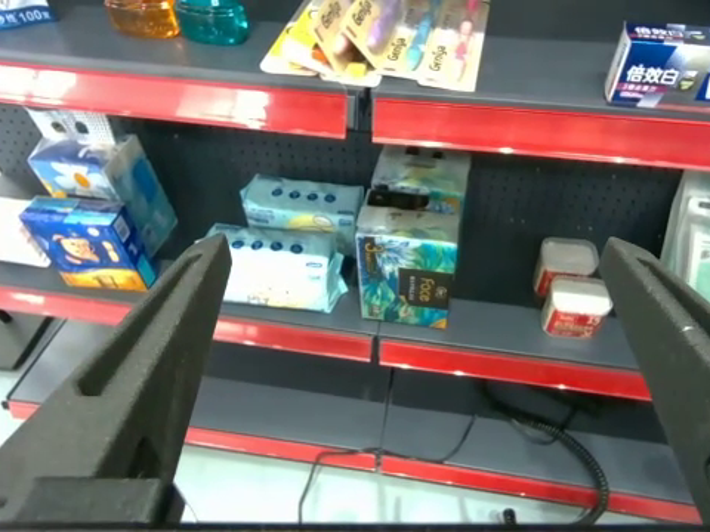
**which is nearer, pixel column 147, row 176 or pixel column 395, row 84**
Pixel column 395, row 84

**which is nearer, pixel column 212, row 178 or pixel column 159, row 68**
Pixel column 159, row 68

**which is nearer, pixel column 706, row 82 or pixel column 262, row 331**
Pixel column 706, row 82

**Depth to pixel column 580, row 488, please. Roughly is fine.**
36 inches

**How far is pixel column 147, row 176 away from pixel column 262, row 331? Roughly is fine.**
13 inches

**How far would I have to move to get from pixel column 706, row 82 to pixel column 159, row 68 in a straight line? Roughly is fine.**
19 inches

